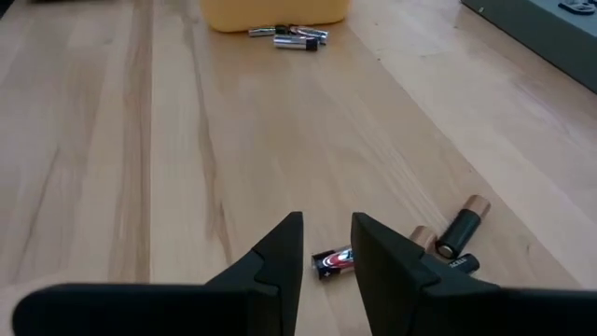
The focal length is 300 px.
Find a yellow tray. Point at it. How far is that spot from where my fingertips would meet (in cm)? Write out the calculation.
Where the fingertips would meet: at (329, 221), depth ≈ 10.9 cm
Yellow tray: at (233, 15), depth ≈ 33.2 cm
Forward = object depth - fingertip depth = 33.2 - 10.9 = 22.3 cm
Right of the fingertips ≈ -8.4 cm
Down from the fingertips ≈ -18.9 cm
Distance = √(forward² + right² + down²) = √(22.3² + (-8.4)² + (-18.9)²) = 30.4 cm
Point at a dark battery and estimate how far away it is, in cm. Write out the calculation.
Pixel: (332, 261)
Opposite edges: (330, 250), (337, 274)
Size in the image = √((337 - 330)² + (274 - 250)²) = 25 px
True size ≈ 1.4 cm
Distance = focal length · true size / size in the image = 300 · 1.4 / 25 = 16.8 cm
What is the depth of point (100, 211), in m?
0.199
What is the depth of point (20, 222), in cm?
19.2
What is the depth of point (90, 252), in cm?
18.0
